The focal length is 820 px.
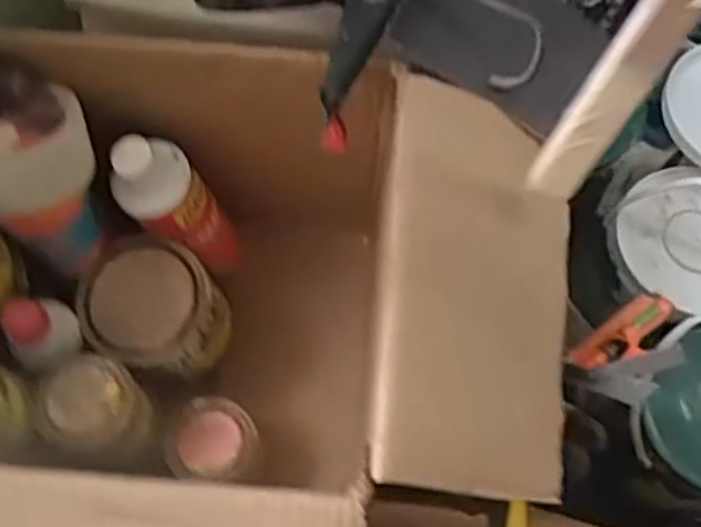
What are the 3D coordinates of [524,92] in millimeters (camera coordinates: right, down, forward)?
(122, -119, 576)

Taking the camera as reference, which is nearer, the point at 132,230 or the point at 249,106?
the point at 249,106

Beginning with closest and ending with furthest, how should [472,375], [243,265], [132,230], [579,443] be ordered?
[472,375] < [579,443] < [132,230] < [243,265]

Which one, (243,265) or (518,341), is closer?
(518,341)

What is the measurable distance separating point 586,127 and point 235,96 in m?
0.251

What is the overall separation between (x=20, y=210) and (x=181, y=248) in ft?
0.439

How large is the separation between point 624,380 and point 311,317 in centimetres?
32.1

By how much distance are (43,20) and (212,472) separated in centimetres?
71.1

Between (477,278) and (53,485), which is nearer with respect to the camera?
(53,485)

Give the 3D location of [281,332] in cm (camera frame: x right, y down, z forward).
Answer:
(-6.8, 6.7, 79.9)

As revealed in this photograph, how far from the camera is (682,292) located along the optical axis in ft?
2.784

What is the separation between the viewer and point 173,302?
0.647 metres

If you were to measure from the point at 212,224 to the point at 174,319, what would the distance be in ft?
0.306

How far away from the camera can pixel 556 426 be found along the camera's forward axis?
0.528 metres

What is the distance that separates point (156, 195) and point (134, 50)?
108 mm

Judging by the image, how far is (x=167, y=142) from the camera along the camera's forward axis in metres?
0.629

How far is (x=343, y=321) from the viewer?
0.818 m

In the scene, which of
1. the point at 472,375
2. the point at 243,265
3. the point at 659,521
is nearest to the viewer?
the point at 472,375

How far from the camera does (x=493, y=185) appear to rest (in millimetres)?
548

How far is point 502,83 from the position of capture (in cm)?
58.0

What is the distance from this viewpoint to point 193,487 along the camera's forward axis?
0.451 m

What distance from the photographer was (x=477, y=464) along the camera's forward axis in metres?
0.491

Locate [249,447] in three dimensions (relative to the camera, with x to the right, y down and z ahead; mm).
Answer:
(-81, 147, 649)
